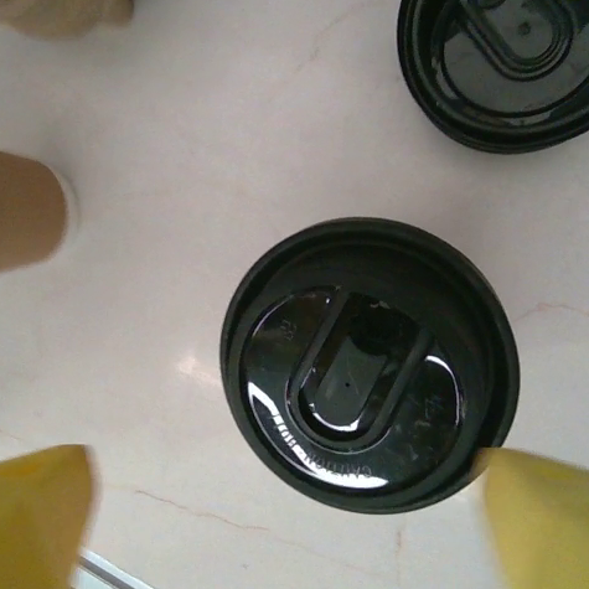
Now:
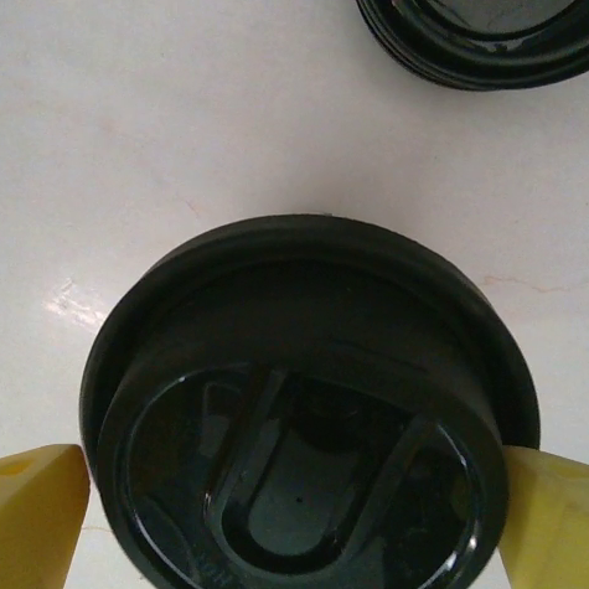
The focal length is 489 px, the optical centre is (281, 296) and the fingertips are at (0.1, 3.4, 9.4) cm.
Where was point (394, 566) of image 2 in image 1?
[405, 449]
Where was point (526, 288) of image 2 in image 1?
[576, 313]
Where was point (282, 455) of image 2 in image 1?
[340, 353]
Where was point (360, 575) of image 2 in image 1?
[382, 454]
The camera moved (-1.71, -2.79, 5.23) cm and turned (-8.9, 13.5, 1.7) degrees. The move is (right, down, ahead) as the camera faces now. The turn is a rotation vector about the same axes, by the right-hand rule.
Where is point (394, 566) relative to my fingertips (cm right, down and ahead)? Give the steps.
In image 1: (405, 449)
Lens distortion: small
With the camera's turn undone = (405, 449) rotated by (8.9, -13.5, -1.7) degrees = (288, 363)
Parallax in y = 363 - 566 = -203 px
Pixels from centre = 363 - 296 = 67 px
Depth = (focal length * move down - pixels from centre * move ahead) / parallax = (489 * (-2.79) - 67 * 5.23) / (-203) = (-1364.31 - 350.41) / (-203) = -1714.72 / (-203) = 8.4 cm
Right of the camera = (x - centre x) * depth / focal length = (394 - 281) * 8.4 / 489 = 1.9 cm
Down from the camera = (y - centre y) * depth / focal length = (566 - 296) * 8.4 / 489 = 4.6 cm
Offset = (right, down, depth) - fingertips = (1.9, 4.6, 8.4) - (0.1, 3.4, 9.4) = (1.8, 1.2, -1.0) cm
Between the fingers? yes
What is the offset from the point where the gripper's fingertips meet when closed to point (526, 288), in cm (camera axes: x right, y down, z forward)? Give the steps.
In image 1: (576, 313)
Lens distortion: small
With the camera's turn undone = (576, 313) rotated by (8.9, -13.5, -1.7) degrees = (437, 232)
Parallax in x = 437 - 526 = -89 px
Pixels from centre = 437 - 281 = 156 px
Depth = (focal length * move right - pixels from centre * move ahead) / parallax = (489 * (-1.71) - 156 * 5.23) / (-89) = (-836.19 - 815.88) / (-89) = -1652.07 / (-89) = 18.6 cm
Right of the camera = (x - centre x) * depth / focal length = (526 - 281) * 18.6 / 489 = 9.3 cm
Down from the camera = (y - centre y) * depth / focal length = (288 - 296) * 18.6 / 489 = -0.3 cm
Offset = (right, down, depth) - fingertips = (9.3, -0.3, 18.6) - (0.1, 3.4, 9.4) = (9.2, -3.7, 9.2) cm
Between the fingers? no
